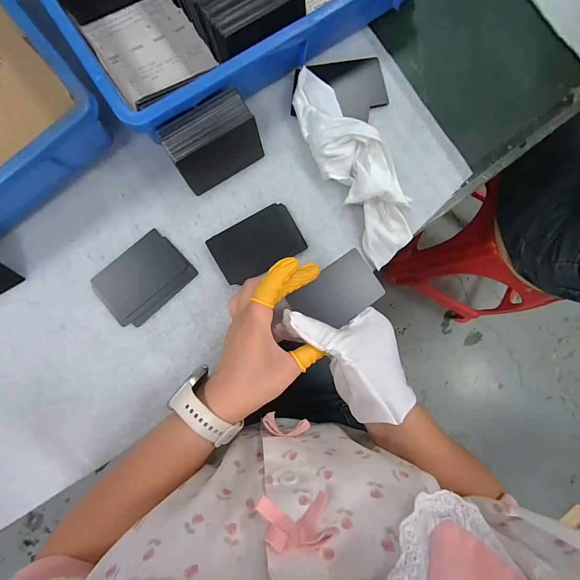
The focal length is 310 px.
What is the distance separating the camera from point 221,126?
0.288 meters

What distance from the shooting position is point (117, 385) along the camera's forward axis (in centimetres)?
31.7

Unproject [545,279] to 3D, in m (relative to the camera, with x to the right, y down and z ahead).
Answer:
(0.470, -0.020, 0.572)

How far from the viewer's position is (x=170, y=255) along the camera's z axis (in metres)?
0.327

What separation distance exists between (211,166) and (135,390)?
240 mm

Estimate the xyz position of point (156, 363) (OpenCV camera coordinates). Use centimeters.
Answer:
(-13.9, 7.6, 32.4)

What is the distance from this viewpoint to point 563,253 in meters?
0.527

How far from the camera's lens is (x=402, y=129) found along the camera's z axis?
1.150ft

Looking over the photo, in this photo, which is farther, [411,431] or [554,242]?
[554,242]

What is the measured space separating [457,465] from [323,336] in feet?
0.565

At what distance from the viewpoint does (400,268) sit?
101.3 centimetres

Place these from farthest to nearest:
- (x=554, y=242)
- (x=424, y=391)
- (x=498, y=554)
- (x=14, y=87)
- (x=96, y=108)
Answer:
(x=424, y=391), (x=554, y=242), (x=14, y=87), (x=96, y=108), (x=498, y=554)

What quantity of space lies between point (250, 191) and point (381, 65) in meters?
0.207

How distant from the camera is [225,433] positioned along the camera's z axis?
25.8cm

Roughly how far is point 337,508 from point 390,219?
26.7 cm

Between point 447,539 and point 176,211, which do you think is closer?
point 447,539

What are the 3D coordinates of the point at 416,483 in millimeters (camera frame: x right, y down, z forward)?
(88, 134, 215)

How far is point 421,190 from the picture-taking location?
0.349 m

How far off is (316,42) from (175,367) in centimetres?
37.8

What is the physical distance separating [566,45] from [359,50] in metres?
0.251

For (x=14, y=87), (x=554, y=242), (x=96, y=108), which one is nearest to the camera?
(x=96, y=108)

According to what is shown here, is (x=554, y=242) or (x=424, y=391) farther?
(x=424, y=391)

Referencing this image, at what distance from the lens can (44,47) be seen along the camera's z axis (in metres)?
0.246
